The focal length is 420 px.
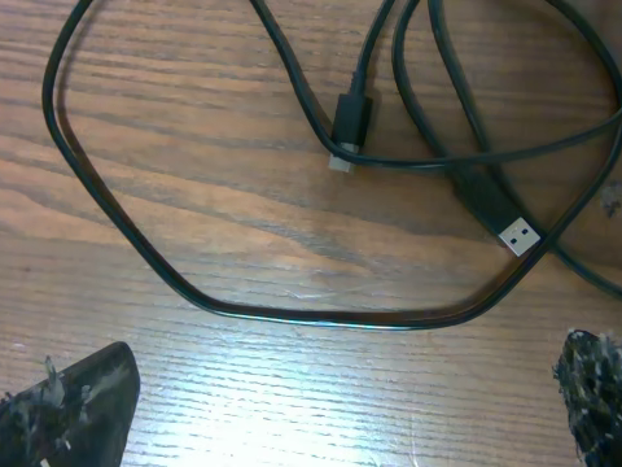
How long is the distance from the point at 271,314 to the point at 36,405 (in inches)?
4.90

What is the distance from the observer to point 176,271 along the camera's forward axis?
0.198 metres

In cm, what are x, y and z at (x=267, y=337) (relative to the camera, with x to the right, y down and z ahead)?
(-1.9, 4.7, 19.1)

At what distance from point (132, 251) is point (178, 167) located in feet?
0.145

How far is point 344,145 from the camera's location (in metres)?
0.187

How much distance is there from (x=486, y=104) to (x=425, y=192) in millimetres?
49

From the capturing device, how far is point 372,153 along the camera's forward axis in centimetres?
18.9

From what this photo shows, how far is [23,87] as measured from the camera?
0.699 ft

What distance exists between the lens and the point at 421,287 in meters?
0.184

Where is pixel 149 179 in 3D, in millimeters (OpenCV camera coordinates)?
(-75, -25, 202)

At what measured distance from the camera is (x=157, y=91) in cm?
20.4

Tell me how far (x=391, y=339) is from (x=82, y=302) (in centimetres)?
14.5

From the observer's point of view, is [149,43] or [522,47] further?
[149,43]

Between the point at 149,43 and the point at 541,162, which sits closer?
the point at 541,162

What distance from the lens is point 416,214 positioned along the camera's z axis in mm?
186

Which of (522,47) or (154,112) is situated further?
(154,112)

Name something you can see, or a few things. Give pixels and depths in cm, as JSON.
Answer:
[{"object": "smaller plug", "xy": [345, 130], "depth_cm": 18.6}, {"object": "USB plug", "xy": [518, 235], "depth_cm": 17.4}]

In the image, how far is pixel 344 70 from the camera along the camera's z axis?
0.193m
